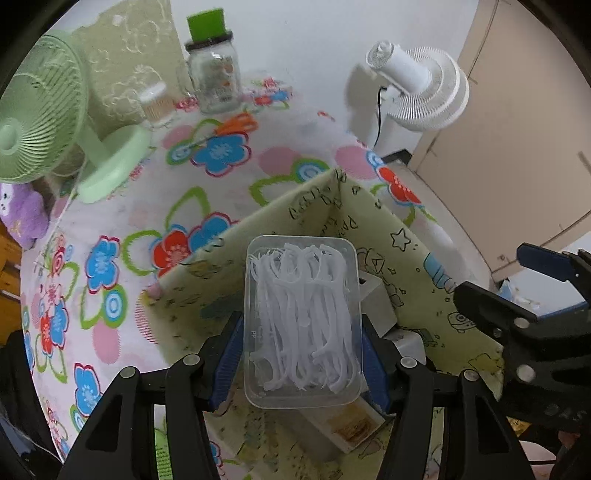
What's the camera's distance to the open yellow fabric bin at [369, 222]? A rough figure will do.
Answer: approximately 14 cm
Compare the depth of point [146, 129] and point [312, 252]. Which is farther?
Answer: point [146, 129]
quick q: point [260, 274] farther from cam than point [142, 356]? (yes/no)
Answer: no
How far away does point [488, 243] sit from the point where this was shot? A rough figure will do.
Answer: approximately 95 cm
Which of point [430, 147] and point [396, 90] is the camera farther from?
Answer: point [430, 147]
